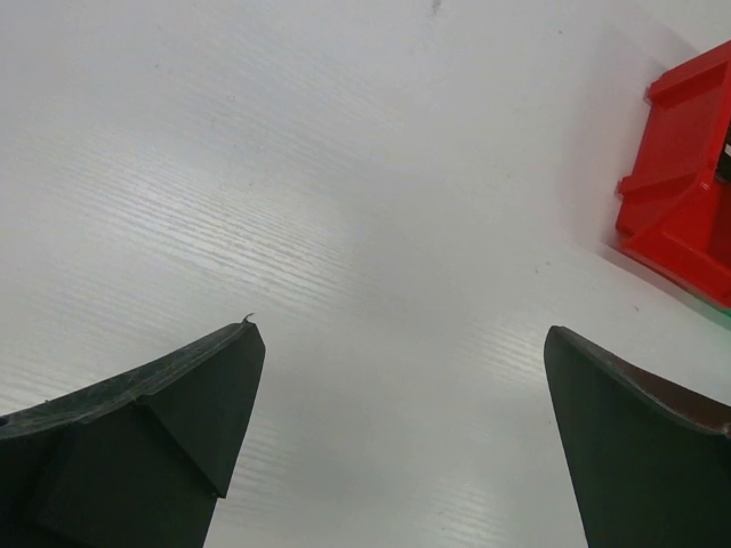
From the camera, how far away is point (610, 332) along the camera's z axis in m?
0.360

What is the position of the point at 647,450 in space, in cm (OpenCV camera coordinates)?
(4.6, 2.9, 7.6)

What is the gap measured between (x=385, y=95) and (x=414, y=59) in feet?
0.111

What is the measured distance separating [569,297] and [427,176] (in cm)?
13.8

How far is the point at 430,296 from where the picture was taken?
0.317 m

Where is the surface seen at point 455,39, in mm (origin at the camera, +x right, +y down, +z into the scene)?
(62, -160, 335)

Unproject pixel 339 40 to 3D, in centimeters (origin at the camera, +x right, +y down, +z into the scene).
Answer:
(-1.5, -14.4, 31.0)

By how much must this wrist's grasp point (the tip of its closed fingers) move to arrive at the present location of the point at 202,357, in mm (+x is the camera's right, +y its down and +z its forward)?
(-47, 1, -34)

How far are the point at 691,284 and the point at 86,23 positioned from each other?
42.1 centimetres

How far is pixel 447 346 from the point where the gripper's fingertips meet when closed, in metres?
0.178

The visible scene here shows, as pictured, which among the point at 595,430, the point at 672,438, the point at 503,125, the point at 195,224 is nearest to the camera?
the point at 672,438

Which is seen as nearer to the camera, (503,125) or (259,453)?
(259,453)

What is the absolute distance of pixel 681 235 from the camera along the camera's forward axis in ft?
1.255

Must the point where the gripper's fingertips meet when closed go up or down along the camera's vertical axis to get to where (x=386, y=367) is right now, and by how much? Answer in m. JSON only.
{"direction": "down", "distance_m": 0.039}

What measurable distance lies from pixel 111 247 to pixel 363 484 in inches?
7.57

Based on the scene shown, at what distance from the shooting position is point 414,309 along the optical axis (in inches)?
12.34

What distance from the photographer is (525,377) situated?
33.5 cm

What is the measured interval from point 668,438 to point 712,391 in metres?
0.414

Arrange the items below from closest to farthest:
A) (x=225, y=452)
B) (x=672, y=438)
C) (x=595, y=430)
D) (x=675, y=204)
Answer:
1. (x=672, y=438)
2. (x=595, y=430)
3. (x=225, y=452)
4. (x=675, y=204)

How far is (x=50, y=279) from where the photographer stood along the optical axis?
0.845 feet

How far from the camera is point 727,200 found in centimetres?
39.8

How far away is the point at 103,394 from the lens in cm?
9.4

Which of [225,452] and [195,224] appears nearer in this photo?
[225,452]

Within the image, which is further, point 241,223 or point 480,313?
point 480,313

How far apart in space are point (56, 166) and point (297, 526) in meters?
0.230

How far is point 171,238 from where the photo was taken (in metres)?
0.275

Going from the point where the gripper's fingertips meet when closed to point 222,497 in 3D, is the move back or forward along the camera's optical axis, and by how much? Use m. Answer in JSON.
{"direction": "back", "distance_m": 0.021}
